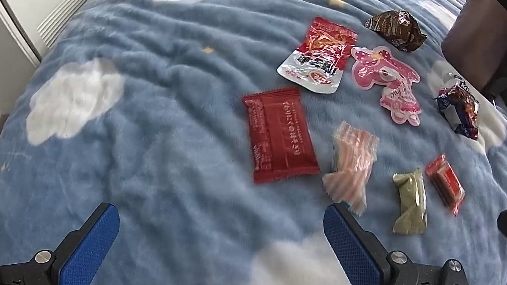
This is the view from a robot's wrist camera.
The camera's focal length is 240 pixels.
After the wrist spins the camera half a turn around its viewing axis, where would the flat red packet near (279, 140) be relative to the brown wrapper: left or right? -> Right
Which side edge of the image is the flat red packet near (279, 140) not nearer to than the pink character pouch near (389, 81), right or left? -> Right
